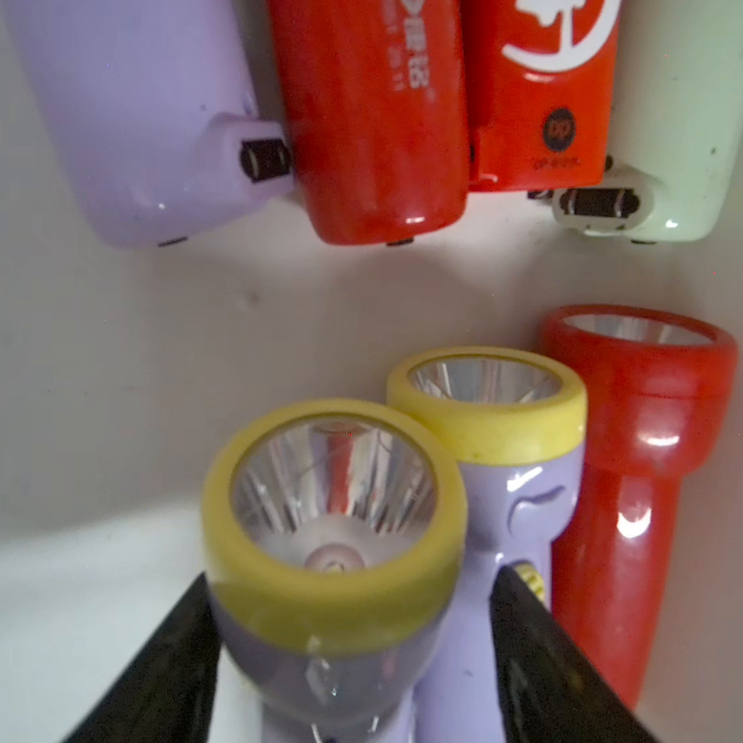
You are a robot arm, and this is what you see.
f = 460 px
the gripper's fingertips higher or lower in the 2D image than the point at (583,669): higher
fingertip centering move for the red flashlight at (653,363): 68 mm right, 34 mm up
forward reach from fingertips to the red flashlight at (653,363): 27 mm
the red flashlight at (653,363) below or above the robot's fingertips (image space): above
